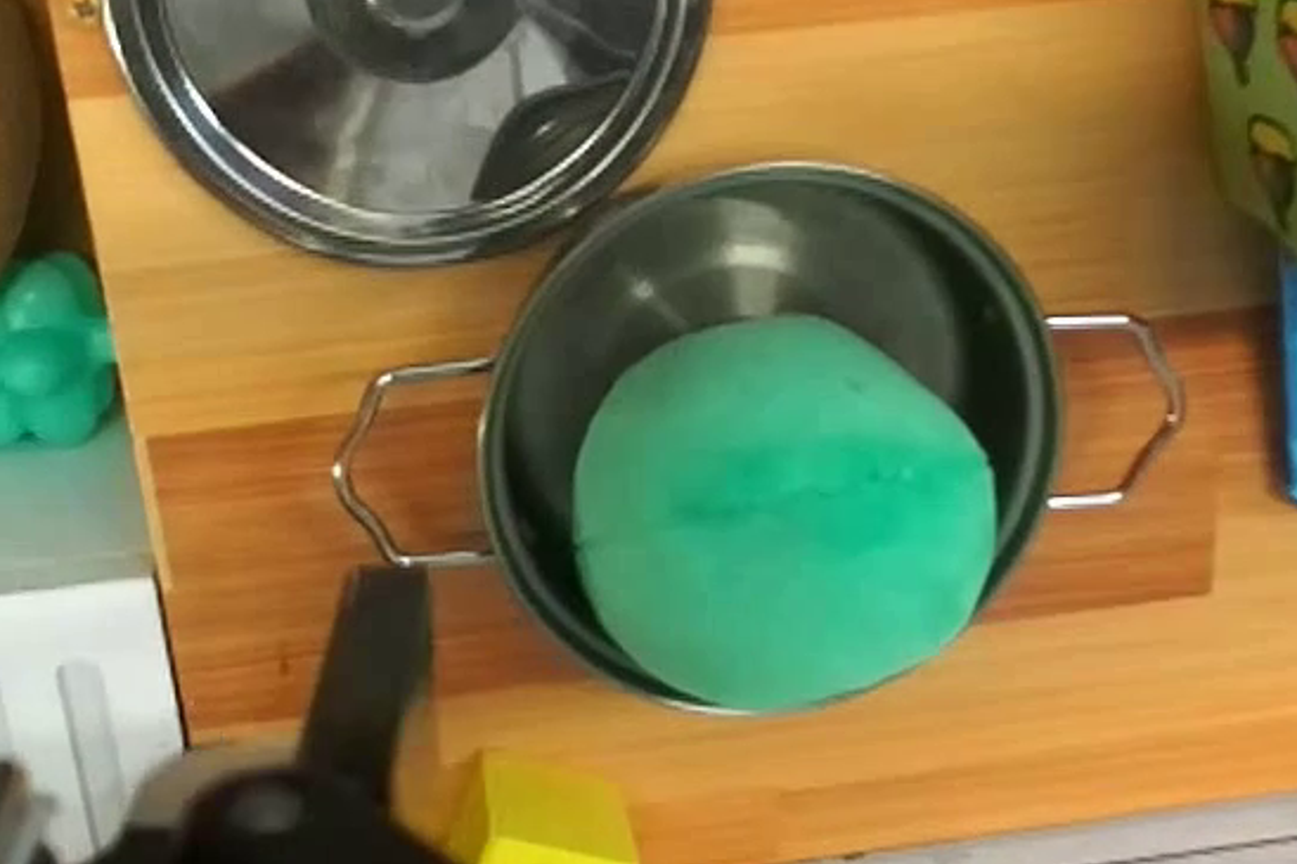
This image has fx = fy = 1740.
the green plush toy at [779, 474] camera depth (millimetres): 260
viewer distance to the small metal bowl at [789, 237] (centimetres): 30
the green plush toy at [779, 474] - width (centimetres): 7
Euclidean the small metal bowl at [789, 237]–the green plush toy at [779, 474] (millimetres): 57
